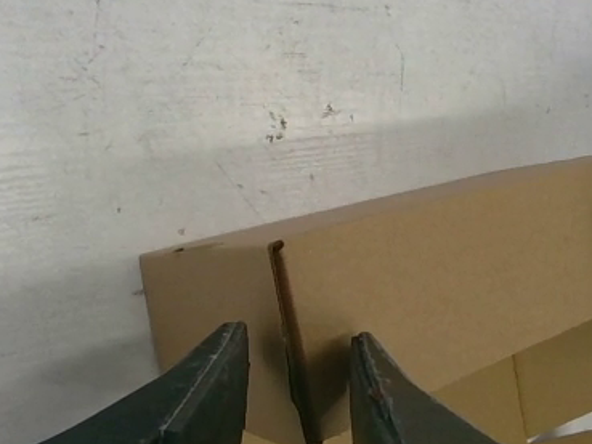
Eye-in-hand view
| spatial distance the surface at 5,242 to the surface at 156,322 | 52 millimeters |
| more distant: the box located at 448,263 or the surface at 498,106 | The surface at 498,106 |
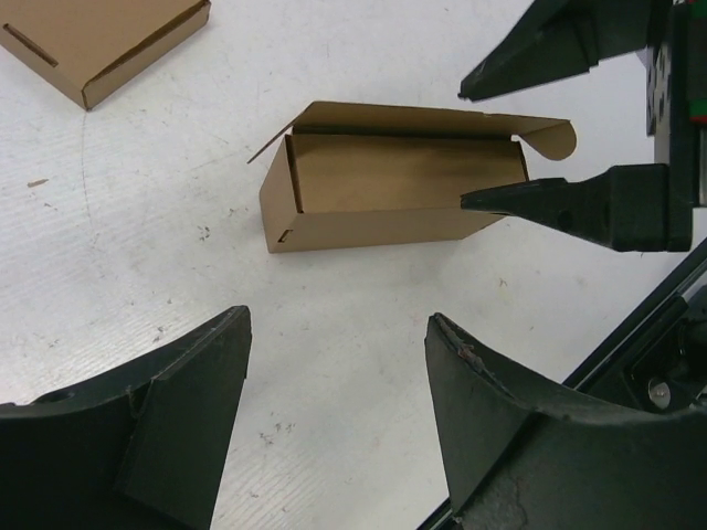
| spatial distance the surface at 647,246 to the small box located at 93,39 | 359 millimeters |
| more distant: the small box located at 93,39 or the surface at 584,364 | The surface at 584,364 |
